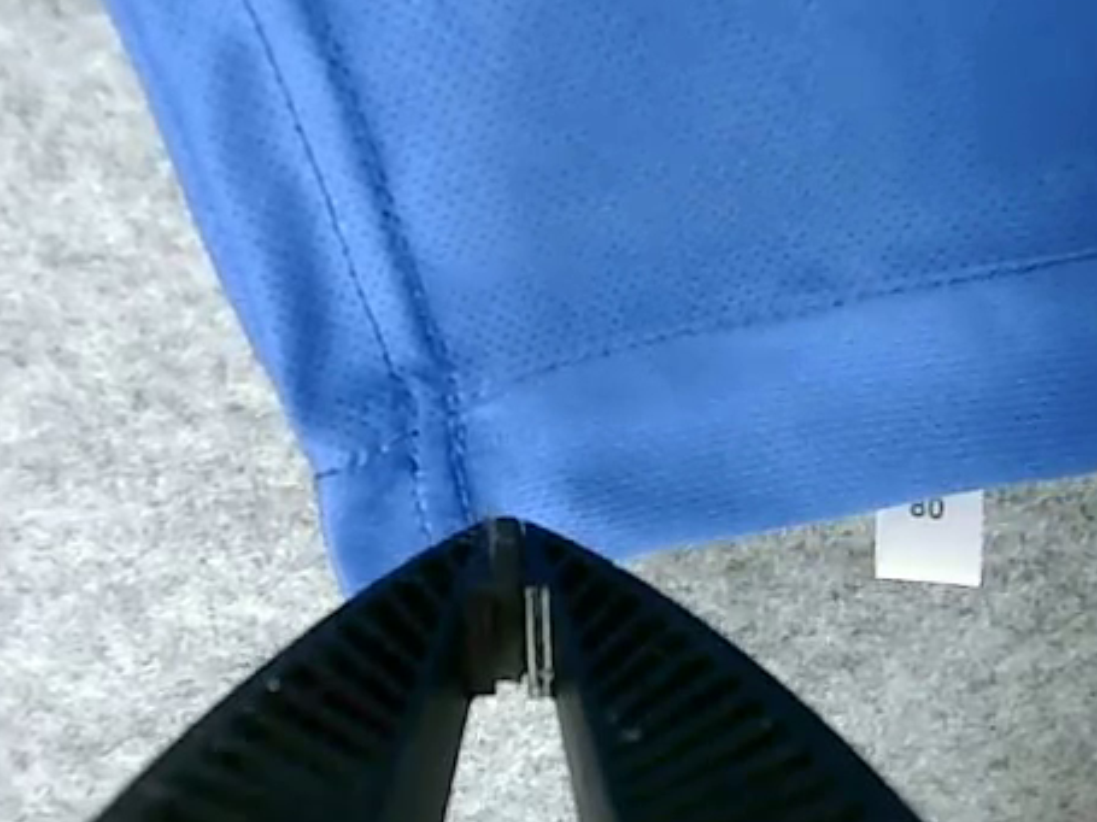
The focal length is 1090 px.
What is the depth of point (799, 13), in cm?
12.2
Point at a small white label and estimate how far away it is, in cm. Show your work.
Position in the image: (931, 538)
Endpoints: (873, 539), (984, 539)
Span in pixels = 984 − 873 = 111 px
True span ≈ 1.6 cm
Distance from the camera = focal length × true span / span in pixels = 1090 × 1.6 / 111 = 15.7 cm
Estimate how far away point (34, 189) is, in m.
0.13
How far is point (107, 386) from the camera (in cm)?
14.5
